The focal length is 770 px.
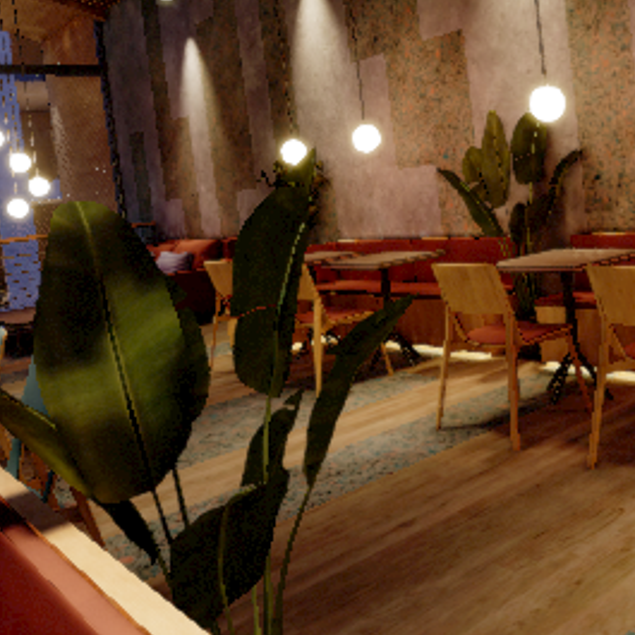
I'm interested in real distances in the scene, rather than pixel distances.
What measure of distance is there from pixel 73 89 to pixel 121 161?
7.02 feet

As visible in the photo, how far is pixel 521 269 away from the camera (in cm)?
391

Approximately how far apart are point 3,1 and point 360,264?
32.0ft

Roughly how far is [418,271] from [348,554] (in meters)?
3.79

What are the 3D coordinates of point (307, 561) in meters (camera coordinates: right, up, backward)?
(0.00, -0.82, -2.86)

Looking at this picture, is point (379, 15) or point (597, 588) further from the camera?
point (379, 15)

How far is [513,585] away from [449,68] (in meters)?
4.33

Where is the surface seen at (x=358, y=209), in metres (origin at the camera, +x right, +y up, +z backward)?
(0.41, 1.02, -7.11)

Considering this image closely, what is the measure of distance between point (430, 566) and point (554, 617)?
52 centimetres

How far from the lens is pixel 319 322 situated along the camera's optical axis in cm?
495

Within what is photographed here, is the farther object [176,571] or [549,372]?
[549,372]

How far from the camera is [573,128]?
4.82 meters

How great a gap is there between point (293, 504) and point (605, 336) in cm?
146

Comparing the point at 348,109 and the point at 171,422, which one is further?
the point at 348,109

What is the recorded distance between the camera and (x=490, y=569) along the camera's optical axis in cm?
254

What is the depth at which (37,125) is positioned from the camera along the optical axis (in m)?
35.4

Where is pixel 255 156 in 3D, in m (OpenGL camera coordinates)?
(-0.63, 1.79, -8.54)

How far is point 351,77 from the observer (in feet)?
22.3

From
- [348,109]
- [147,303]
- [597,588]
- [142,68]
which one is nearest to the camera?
[147,303]

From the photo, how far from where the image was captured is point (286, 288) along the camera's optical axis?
1431 mm

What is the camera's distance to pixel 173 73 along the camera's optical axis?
32.4ft

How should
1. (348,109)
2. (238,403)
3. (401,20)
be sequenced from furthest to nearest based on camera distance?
(348,109) → (401,20) → (238,403)

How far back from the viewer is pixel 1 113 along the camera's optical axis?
2719cm
